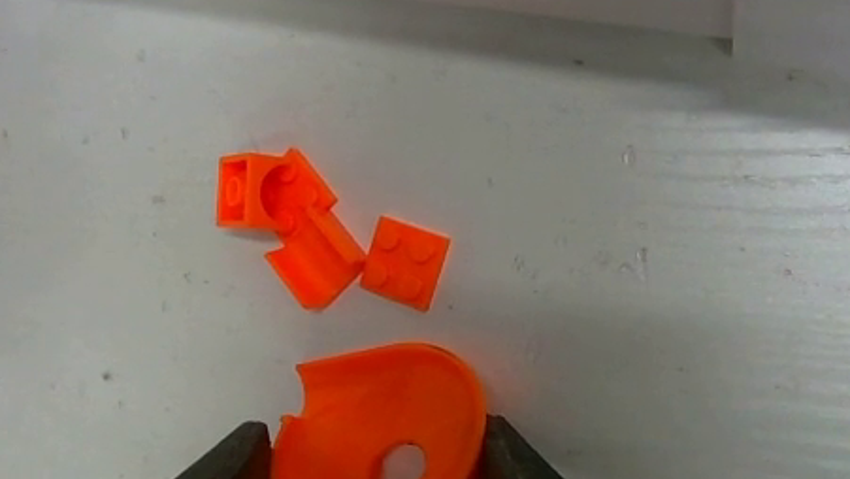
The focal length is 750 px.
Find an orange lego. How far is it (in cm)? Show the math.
Position in the image: (406, 257)
Endpoints: (392, 298), (417, 227)
Apparent span = √((417 − 392)² + (298 − 227)²) = 75 px
Real span ≈ 1.6 cm
Depth = focal length × real span ÷ apparent span = 750 × 1.6 ÷ 75 = 16.0 cm
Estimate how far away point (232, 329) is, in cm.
17.7
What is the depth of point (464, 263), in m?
0.153
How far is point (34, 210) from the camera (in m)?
0.201
